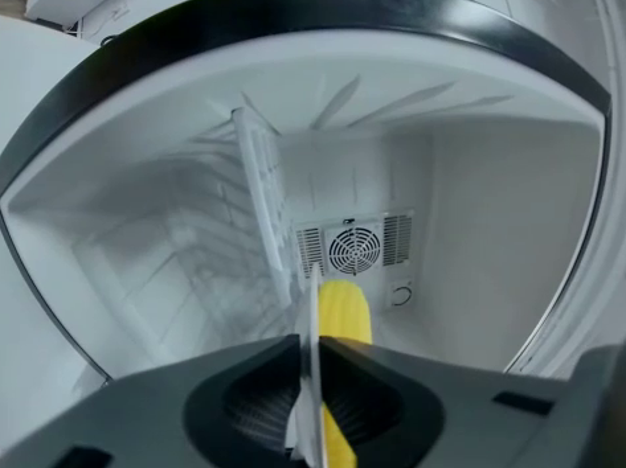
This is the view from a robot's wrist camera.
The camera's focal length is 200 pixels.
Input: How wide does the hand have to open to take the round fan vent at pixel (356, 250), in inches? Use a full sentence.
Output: A gripper closing on the round fan vent at pixel (356, 250) needs an opening of about 3.3 in.
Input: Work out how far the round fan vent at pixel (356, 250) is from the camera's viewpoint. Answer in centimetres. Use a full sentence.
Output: In this image, the depth of the round fan vent at pixel (356, 250) is roughly 30.9 cm.
